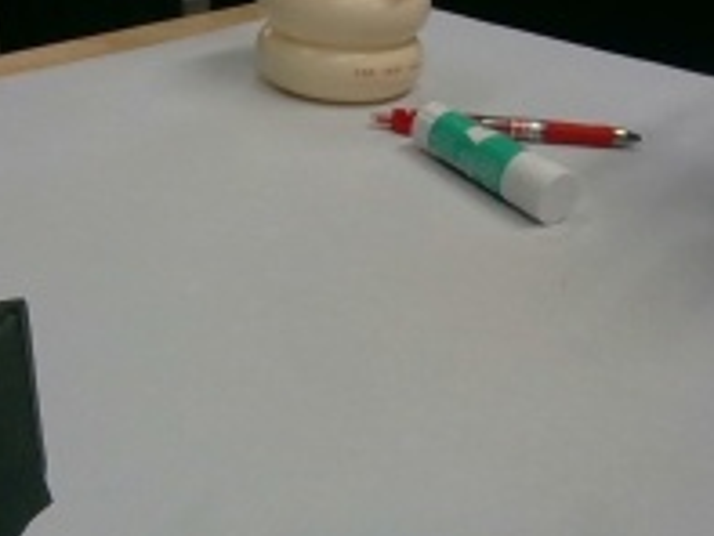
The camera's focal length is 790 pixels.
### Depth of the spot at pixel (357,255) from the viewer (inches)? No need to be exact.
13

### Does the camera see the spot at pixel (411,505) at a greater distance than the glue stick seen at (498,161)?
no

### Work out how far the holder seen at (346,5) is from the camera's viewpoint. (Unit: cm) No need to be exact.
44

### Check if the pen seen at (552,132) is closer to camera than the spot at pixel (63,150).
no

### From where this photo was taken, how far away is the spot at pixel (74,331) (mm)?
260

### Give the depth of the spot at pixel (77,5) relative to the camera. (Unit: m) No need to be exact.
2.39

